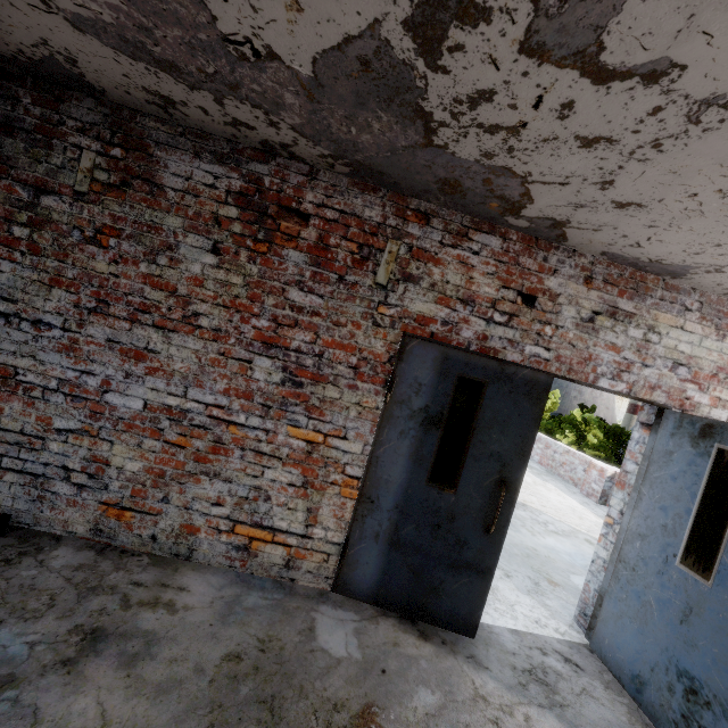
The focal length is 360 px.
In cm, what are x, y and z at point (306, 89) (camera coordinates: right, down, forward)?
(-30, -142, 188)

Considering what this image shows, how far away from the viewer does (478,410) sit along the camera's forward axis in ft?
9.28

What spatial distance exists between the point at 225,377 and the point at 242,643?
5.77ft

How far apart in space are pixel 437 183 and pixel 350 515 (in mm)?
2576

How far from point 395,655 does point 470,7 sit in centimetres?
347

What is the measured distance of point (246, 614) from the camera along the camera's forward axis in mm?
2520

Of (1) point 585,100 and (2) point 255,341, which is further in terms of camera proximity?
(2) point 255,341

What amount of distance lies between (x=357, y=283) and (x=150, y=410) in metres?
1.85

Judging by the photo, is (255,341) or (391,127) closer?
(391,127)

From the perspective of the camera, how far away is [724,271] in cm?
260

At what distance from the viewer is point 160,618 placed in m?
2.31

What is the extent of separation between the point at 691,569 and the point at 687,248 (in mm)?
2224

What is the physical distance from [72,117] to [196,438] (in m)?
2.45

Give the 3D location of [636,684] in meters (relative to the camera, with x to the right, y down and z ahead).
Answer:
(2.03, 2.39, 2.72)

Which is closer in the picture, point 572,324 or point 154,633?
point 154,633

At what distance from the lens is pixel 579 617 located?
3438mm

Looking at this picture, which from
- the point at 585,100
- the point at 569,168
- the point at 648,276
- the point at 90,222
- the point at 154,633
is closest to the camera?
the point at 585,100

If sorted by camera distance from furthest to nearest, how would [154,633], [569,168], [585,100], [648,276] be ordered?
1. [648,276]
2. [154,633]
3. [569,168]
4. [585,100]

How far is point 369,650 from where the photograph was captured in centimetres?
251

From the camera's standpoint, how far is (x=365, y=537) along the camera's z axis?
2.94 meters

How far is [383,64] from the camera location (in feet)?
5.15

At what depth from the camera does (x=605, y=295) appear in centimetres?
298

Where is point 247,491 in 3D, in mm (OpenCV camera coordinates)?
(-920, 1009, 2871)
